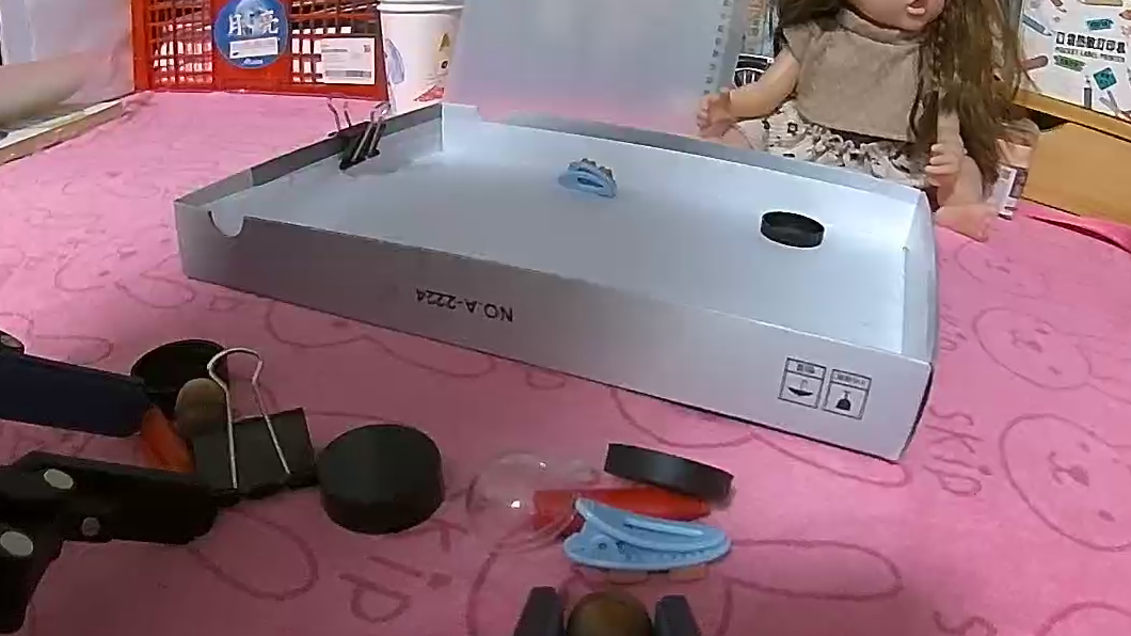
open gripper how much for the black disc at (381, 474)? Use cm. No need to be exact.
About 3 centimeters.
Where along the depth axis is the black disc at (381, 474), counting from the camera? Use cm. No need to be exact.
20 centimeters or so.
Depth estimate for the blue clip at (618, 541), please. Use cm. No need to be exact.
Roughly 19 centimeters.
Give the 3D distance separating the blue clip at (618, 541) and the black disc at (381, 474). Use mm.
That's roughly 64 millimeters.
